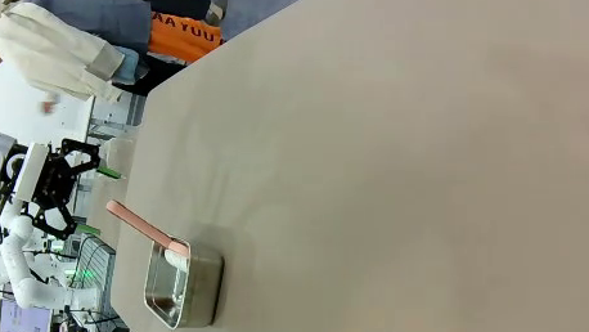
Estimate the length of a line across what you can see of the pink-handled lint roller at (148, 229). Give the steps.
Actual span ≈ 13.9 cm
Edges: (107, 203), (188, 255)
Apparent span = √((188 − 107)² + (255 − 203)²) = 96 px
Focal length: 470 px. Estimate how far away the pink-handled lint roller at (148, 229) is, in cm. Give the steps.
Distance = focal length × actual span ÷ apparent span = 470 × 13.9 ÷ 96 = 68.1 cm
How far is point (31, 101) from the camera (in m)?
4.654
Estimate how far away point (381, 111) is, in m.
0.416
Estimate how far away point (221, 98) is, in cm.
75.6
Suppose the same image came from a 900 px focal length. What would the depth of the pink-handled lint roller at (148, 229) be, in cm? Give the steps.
Distance = focal length × actual span ÷ apparent span = 900 × 13.9 ÷ 96 = 130.3 cm
